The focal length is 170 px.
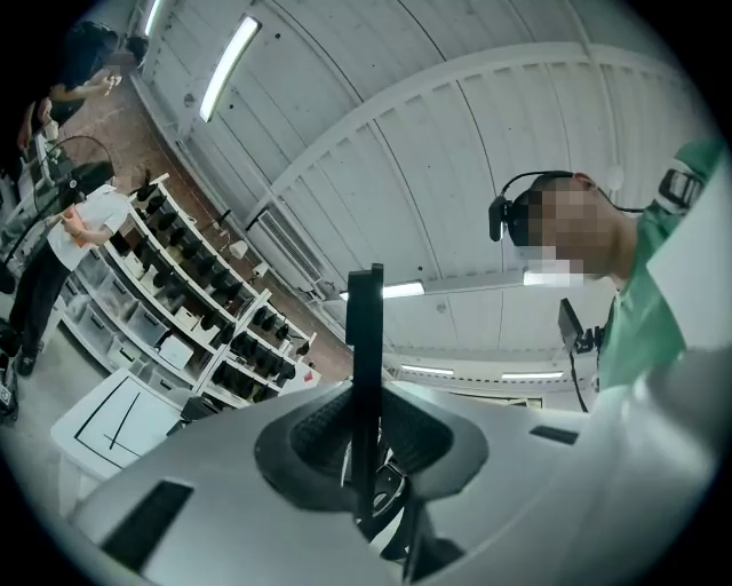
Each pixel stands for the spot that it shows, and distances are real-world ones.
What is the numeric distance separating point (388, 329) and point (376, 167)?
2909mm

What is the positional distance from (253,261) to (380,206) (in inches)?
88.44

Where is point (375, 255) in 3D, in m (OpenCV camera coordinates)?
(0.146, -0.509, 2.251)

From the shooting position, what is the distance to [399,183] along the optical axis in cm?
146.7

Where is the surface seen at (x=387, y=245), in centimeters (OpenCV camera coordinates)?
(27.5, -59.7, 206.0)

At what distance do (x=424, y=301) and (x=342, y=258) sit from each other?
1396 millimetres

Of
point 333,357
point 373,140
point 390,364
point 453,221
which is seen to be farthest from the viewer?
point 390,364

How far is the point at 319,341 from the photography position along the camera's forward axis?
3535 millimetres

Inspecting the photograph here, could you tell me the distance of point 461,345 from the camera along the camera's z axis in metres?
3.003

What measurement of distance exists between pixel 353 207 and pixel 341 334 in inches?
104.59

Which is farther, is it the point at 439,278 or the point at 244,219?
the point at 244,219

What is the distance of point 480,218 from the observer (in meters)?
1.384

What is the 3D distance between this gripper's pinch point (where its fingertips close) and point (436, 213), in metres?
1.807

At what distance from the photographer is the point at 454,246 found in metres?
1.720

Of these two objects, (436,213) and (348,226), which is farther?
(348,226)

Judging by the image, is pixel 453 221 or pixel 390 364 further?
pixel 390 364

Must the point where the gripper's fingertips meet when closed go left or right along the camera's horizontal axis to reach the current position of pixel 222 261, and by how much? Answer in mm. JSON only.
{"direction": "left", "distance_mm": 1696}

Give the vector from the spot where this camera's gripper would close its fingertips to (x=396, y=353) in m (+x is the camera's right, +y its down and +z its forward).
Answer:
(0.735, 1.330, 3.796)

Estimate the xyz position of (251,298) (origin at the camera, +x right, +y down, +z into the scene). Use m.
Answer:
(-1.603, 0.055, 2.193)

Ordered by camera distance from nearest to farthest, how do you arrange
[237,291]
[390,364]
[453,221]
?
[453,221] < [237,291] < [390,364]

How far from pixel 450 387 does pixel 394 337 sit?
8.044 feet

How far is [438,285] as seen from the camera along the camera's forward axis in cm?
205.3

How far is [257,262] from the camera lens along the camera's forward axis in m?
2.666

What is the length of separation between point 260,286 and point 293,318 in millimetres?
851

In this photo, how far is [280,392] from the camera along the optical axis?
6.895 feet

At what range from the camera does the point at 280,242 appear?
2274 mm

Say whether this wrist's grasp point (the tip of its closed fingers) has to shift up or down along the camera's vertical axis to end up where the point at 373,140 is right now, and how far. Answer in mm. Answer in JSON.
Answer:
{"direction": "up", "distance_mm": 1423}
